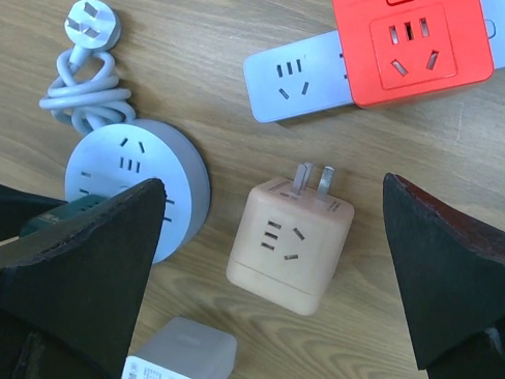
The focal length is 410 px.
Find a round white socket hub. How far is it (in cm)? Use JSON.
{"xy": [120, 155], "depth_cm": 27.7}
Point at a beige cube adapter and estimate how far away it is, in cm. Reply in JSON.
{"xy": [295, 226], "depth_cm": 21.9}
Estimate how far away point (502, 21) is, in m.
0.215
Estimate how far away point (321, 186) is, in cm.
25.3
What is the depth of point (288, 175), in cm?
28.0
